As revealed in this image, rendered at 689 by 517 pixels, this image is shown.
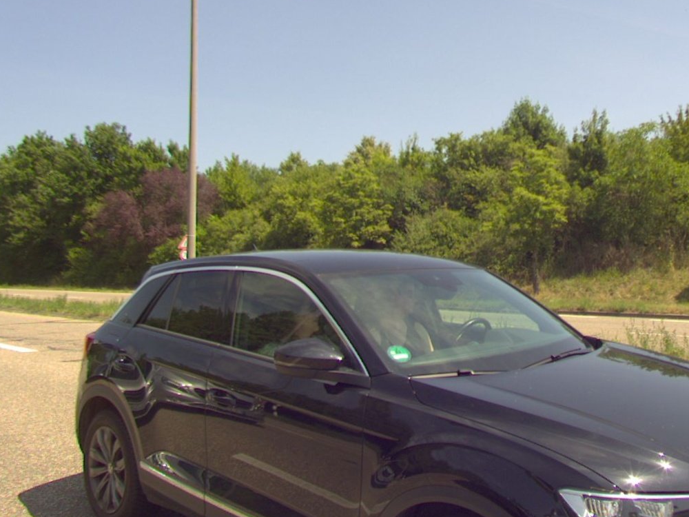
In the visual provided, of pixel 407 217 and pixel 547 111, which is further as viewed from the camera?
pixel 547 111

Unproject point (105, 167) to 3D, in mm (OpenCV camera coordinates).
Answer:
(-19123, -7185, 58763)

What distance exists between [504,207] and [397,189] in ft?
27.9

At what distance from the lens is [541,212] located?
26.6m

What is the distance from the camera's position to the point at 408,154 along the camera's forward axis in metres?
40.7

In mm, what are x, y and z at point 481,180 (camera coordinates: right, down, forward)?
(6853, -3772, 33570)

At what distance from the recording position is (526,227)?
30.3m

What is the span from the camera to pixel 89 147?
197ft

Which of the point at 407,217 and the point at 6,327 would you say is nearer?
the point at 6,327

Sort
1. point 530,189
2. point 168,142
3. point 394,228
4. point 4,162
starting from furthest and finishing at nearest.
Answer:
point 4,162 → point 168,142 → point 394,228 → point 530,189

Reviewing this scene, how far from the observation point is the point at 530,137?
3846 centimetres

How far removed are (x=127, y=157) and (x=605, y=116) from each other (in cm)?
3496

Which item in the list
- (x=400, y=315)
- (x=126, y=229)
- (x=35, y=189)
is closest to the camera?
(x=400, y=315)

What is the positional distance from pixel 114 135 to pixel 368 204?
1302 inches

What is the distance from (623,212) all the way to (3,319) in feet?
79.1

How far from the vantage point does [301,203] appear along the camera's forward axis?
39222mm

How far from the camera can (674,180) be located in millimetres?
29211

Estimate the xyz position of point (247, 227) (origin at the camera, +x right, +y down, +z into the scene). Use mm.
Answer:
(-6249, -2018, 46503)

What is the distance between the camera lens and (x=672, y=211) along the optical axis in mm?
26846

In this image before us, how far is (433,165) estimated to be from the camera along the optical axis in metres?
42.0

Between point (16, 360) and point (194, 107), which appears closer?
point (16, 360)

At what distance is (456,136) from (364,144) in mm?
19932

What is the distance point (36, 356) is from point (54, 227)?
55.6m
